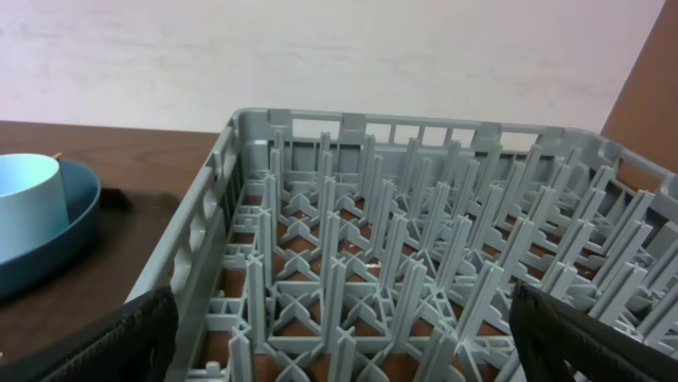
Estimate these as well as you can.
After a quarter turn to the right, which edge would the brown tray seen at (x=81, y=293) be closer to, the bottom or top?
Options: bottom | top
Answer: top
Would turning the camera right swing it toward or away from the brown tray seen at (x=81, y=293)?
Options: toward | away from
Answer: away from
